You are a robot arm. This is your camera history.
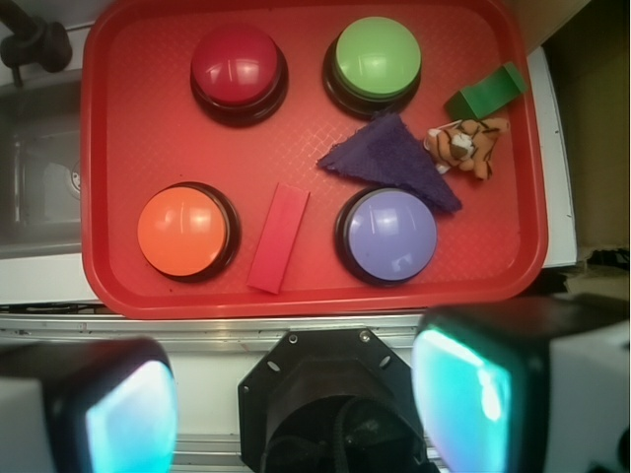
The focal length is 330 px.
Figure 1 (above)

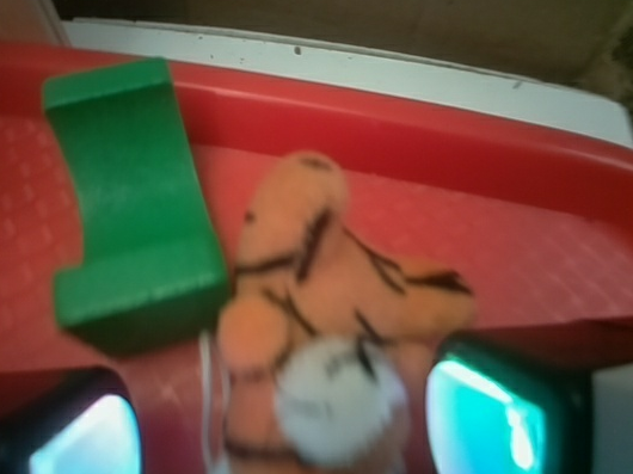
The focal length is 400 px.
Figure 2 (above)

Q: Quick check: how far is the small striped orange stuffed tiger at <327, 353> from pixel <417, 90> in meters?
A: 0.112 meters
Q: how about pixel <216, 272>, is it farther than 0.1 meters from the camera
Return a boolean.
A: false
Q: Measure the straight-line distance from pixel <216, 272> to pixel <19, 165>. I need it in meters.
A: 0.085 meters
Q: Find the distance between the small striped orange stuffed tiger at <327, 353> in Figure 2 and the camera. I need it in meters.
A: 0.063 meters
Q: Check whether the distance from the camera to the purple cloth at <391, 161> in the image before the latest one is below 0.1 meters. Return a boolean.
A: false
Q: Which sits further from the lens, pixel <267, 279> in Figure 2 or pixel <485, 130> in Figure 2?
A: pixel <485, 130> in Figure 2
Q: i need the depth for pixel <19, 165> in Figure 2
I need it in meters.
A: 0.110 meters
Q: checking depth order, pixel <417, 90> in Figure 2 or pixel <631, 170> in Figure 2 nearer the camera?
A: pixel <631, 170> in Figure 2
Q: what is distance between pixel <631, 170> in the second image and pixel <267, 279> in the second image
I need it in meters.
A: 0.111 meters
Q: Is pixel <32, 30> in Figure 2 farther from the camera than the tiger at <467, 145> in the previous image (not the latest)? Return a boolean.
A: false
